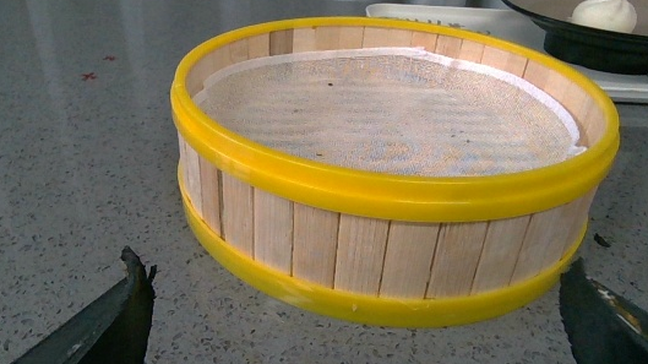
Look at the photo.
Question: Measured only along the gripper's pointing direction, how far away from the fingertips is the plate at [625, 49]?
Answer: 13.8 inches.

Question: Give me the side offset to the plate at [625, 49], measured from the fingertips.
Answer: Right 10.6 inches.

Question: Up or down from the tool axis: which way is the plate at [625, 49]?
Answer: Down.

